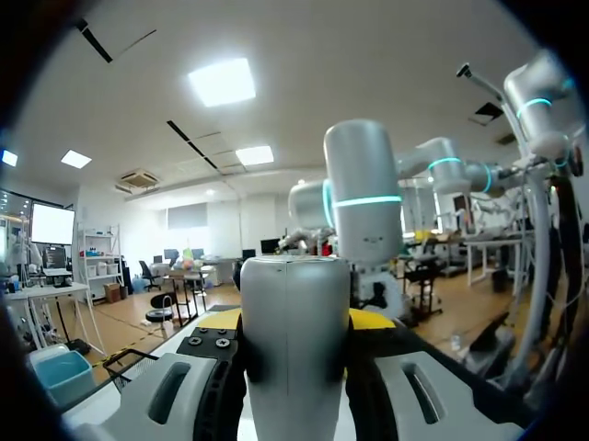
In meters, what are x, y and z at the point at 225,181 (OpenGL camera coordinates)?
(-1.621, 1.019, -4.030)

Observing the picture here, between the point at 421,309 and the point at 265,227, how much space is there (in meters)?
3.852

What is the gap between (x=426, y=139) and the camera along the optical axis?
9.188 feet

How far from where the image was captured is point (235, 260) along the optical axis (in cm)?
461.2

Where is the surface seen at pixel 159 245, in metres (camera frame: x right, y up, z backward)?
(-4.188, -0.555, -4.760)

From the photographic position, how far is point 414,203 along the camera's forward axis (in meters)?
4.159

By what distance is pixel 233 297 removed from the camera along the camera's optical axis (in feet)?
12.103

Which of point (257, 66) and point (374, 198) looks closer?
point (374, 198)

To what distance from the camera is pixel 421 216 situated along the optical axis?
4.123 metres

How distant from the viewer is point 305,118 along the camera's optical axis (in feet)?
7.766

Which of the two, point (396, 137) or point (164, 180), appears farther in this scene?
point (164, 180)

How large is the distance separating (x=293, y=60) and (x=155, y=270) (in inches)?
217.99

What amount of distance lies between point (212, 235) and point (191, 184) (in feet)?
4.798

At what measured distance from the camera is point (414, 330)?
1.529 m

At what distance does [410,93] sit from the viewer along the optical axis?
5.485 feet

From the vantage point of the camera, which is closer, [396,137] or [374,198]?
[374,198]

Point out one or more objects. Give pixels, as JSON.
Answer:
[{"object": "probe", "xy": [295, 312]}]

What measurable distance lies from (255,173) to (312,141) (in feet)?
4.971
